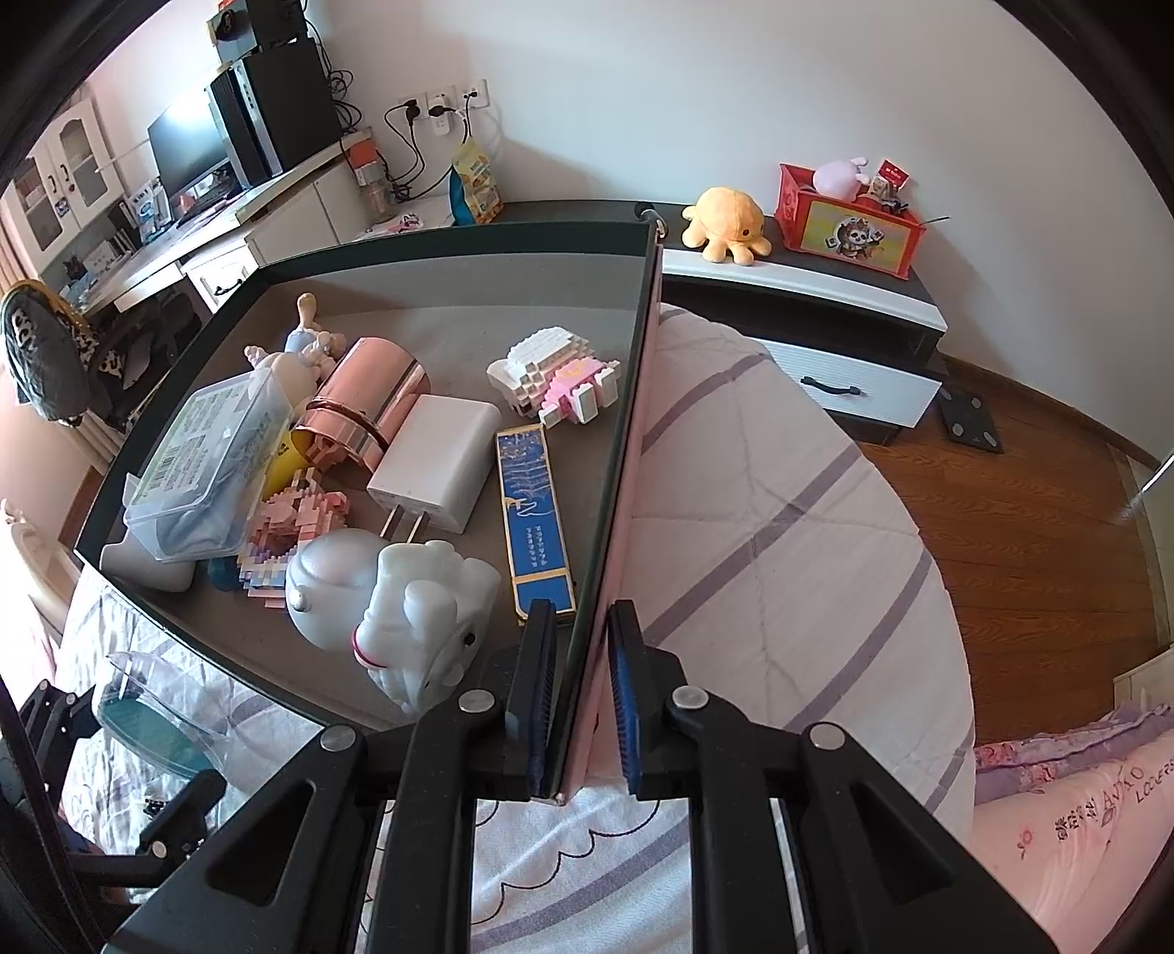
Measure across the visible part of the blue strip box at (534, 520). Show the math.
Real size ~ 2.0 cm
Opposite edges: (504, 525), (559, 517)
Size in pixels = sqrt((559 - 504)**2 + (525 - 517)**2) = 56 px
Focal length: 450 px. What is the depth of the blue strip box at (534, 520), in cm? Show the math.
Distance from the camera = focal length * real size / size in pixels = 450 * 2.0 / 56 = 16.1 cm
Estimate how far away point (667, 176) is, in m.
0.913
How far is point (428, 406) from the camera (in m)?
0.177
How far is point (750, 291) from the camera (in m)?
0.866
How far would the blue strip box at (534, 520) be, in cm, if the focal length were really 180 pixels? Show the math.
Distance from the camera = focal length * real size / size in pixels = 180 * 2.0 / 56 = 6.4 cm
